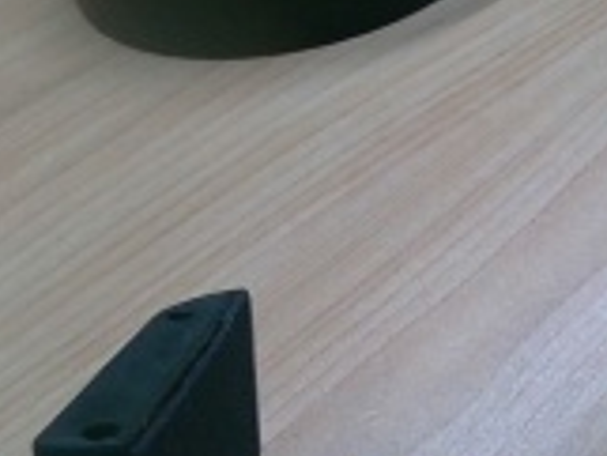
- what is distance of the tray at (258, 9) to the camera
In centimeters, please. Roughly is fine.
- It's 24 cm away.
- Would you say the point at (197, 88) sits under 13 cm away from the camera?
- No.
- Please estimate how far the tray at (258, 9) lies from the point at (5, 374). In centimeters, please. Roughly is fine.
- Close to 12 cm.
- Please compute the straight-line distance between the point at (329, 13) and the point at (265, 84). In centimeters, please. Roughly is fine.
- Approximately 3 cm.
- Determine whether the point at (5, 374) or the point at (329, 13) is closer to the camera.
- The closer one is the point at (5, 374).
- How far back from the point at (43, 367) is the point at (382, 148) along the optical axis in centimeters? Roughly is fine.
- That's about 3 cm.
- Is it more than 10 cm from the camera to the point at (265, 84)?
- Yes.
